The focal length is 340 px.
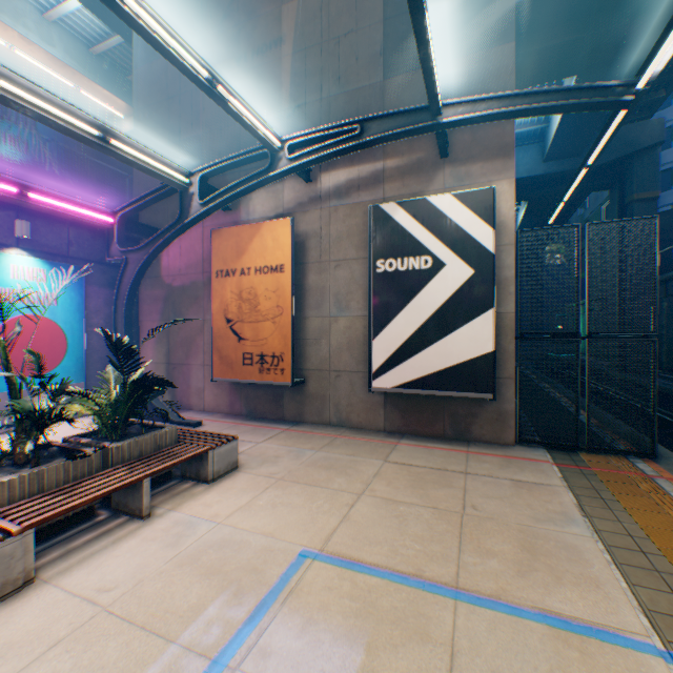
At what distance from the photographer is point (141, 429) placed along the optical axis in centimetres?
600

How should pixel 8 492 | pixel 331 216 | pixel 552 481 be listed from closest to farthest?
1. pixel 8 492
2. pixel 552 481
3. pixel 331 216

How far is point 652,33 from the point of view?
11.1 m

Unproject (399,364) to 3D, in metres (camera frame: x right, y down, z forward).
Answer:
(1.43, 0.64, 7.69)

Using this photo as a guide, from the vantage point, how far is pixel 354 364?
9008mm

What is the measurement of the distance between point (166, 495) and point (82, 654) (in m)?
2.68

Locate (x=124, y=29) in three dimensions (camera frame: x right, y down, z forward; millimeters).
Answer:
(-7896, -11422, 12539)

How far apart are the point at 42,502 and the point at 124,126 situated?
2042cm

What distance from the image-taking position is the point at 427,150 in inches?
324

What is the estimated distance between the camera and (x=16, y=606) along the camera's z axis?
3.12 meters

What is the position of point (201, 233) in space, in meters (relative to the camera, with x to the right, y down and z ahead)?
(-4.42, -3.35, 11.01)

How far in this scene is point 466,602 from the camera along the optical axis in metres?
3.16

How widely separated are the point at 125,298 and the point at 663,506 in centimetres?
1287

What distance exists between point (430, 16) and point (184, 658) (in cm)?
1221

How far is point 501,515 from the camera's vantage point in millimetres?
4656

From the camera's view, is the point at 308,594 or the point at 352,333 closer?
the point at 308,594

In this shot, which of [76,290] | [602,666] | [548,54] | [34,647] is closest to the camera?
[602,666]

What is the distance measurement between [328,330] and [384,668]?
7.29m

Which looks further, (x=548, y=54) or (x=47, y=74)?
(x=47, y=74)

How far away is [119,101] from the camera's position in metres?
16.4

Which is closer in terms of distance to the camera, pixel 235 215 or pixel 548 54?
pixel 235 215

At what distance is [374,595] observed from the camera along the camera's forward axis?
10.6 feet

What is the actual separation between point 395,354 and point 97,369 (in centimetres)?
952
